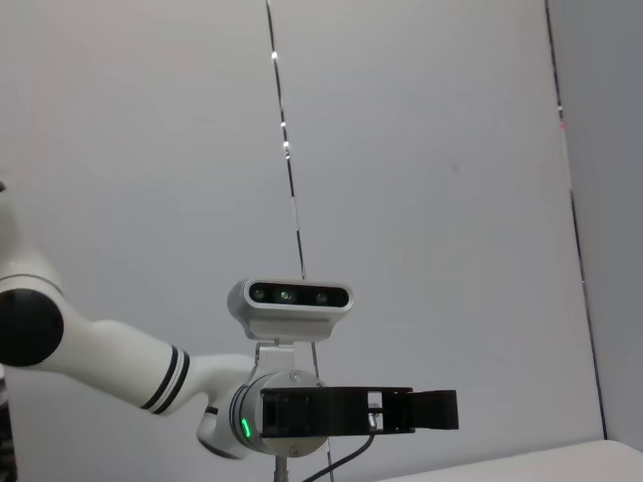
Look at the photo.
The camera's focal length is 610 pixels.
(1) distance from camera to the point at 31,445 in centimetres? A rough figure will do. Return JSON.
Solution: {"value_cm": 79}
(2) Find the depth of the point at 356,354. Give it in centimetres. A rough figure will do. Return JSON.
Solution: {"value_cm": 85}
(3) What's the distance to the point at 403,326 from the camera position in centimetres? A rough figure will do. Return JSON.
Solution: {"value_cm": 86}
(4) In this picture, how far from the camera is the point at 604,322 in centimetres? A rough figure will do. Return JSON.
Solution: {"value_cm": 87}
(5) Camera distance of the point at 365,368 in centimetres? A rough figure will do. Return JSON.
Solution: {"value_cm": 85}
